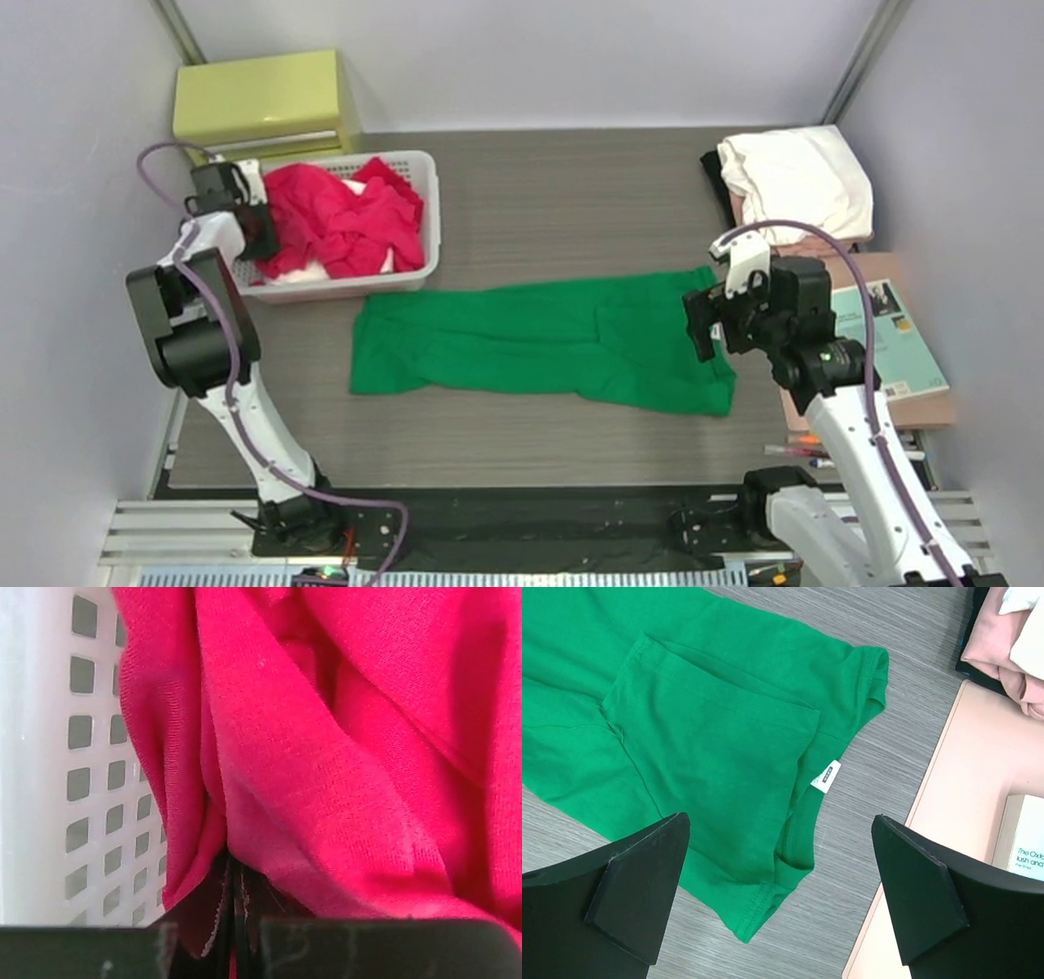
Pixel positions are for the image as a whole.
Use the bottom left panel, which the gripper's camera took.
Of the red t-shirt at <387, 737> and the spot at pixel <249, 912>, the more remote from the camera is the red t-shirt at <387, 737>.
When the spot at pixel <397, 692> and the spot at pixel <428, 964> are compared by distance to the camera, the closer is the spot at pixel <428, 964>.
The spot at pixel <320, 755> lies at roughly 4.3 in from the camera.
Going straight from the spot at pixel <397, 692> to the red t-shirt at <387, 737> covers 0.5 in.
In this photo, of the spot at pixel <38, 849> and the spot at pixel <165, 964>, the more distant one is the spot at pixel <38, 849>.
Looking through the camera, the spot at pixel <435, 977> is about 1.2 in away.
